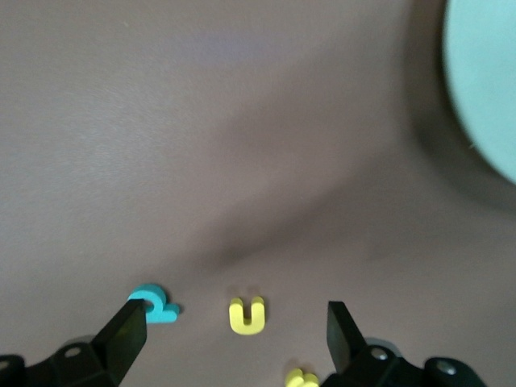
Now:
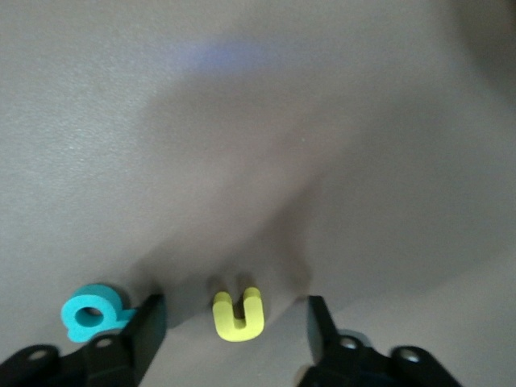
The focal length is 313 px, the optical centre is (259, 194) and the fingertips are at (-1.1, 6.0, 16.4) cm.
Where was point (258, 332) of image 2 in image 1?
[260, 329]
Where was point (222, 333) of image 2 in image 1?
[234, 328]
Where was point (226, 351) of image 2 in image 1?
[236, 342]
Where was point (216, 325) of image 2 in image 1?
[230, 321]
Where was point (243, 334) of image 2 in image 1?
[249, 330]
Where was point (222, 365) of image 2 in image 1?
[231, 352]
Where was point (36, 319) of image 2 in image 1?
[108, 305]
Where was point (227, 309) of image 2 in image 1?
[239, 310]
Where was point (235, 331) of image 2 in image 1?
[244, 327]
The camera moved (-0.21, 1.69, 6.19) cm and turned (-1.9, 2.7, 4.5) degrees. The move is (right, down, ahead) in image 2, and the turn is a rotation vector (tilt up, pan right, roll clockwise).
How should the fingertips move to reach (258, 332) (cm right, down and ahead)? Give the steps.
Match in image 1: (260, 329)
Lens distortion: small
Without the rotation = (260, 329) rotated by (1.9, -2.7, -4.5) degrees = (255, 317)
Shift in y = 317 - 332 = -15 px
Pixels from centre = 317 - 194 = 123 px
Depth = (focal length × move down - pixels from centre × move ahead) / shift = (313 × 1.69 - 123 × 6.19) / (-15) = (528.97 - 761.37) / (-15) = -232.4 / (-15) = 15.5 cm
Right of the camera = (x - centre x) × depth / focal length = (258 - 259) × 15.5 / 313 = 0.0 cm
Down from the camera = (y - centre y) × depth / focal length = (332 - 194) × 15.5 / 313 = 6.8 cm
From the fingertips = (right, down, depth) - fingertips = (0.0, 6.8, 15.5) - (-1.1, 6.0, 16.4) = (1.1, 0.8, -0.9) cm
Is that point where the fingertips would close? yes
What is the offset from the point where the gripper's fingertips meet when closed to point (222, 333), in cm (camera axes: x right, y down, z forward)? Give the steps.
Match in image 1: (234, 328)
Lens distortion: small, but there's too little parallax to triangulate reliably
Estimated depth ≈ 14.7 cm
Right of the camera = (x - centre x) × depth / focal length = (222 - 259) × 14.7 / 313 = -1.7 cm
Down from the camera = (y - centre y) × depth / focal length = (333 - 194) × 14.7 / 313 = 6.5 cm
From the fingertips = (right, down, depth) - fingertips = (-1.7, 6.5, 14.7) - (-1.1, 6.0, 16.4) = (-0.6, 0.5, -1.7) cm
Is that point where the fingertips would close? yes
